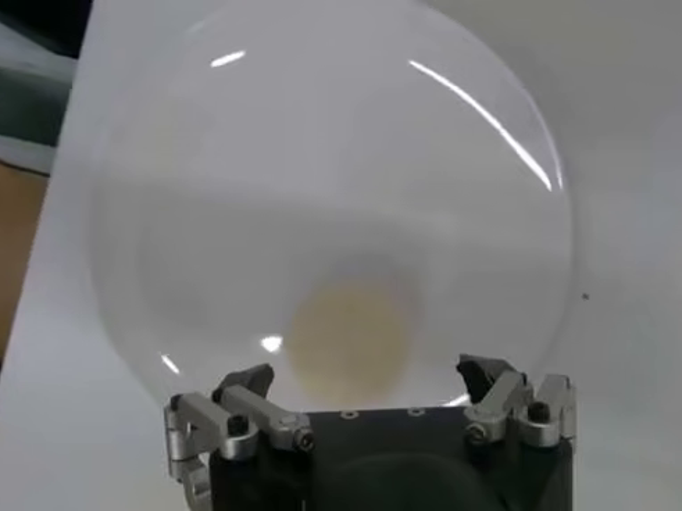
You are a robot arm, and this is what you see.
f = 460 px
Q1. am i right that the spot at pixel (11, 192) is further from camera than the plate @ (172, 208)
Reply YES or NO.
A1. YES

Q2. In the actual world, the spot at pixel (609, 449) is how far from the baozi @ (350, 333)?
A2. 19.9 centimetres

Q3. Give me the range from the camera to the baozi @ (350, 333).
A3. 30.8 centimetres

